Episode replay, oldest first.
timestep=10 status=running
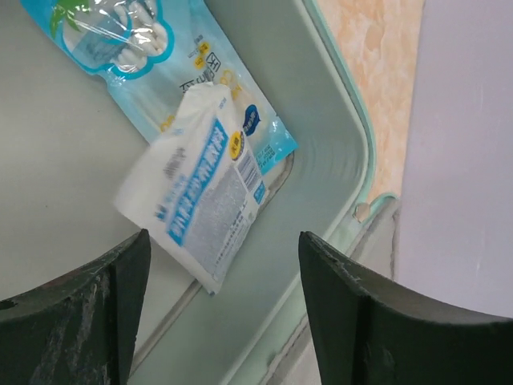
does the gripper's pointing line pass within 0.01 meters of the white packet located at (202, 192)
No

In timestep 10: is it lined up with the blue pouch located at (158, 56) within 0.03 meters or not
No

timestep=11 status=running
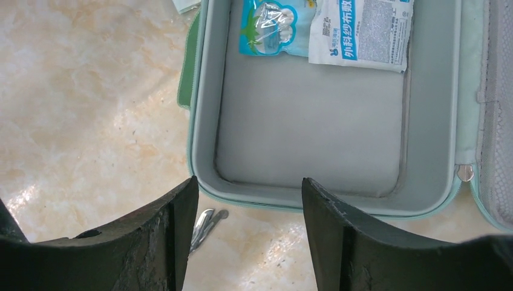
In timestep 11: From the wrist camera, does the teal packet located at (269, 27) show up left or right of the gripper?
Right

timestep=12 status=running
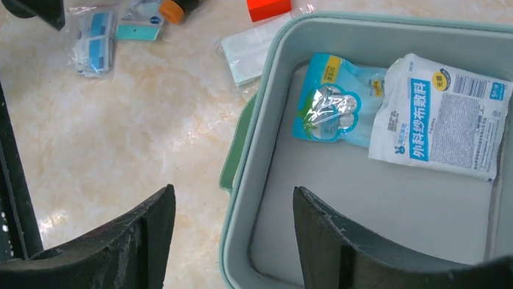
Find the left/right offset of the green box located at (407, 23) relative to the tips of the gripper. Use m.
Right 0.143 meters

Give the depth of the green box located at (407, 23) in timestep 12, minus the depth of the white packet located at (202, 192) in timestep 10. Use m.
0.056 meters

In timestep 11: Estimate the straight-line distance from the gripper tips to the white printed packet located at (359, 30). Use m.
Roughly 0.216 meters

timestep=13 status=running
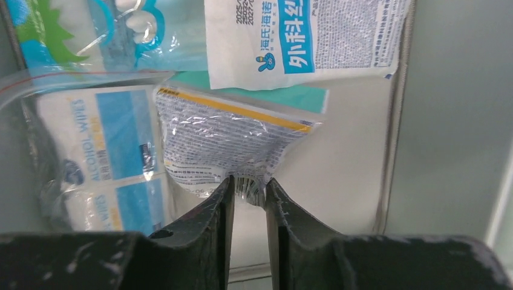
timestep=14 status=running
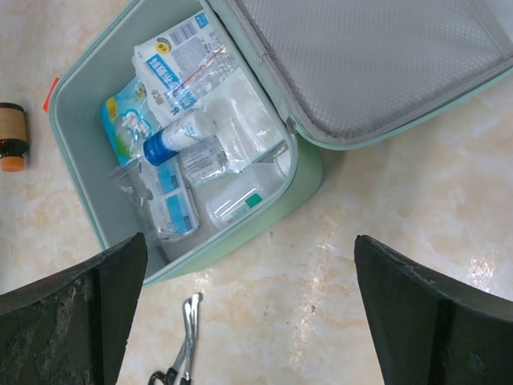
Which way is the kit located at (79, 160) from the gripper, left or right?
Left

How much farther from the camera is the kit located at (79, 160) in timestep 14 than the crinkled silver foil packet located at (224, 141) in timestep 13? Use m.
0.254 meters

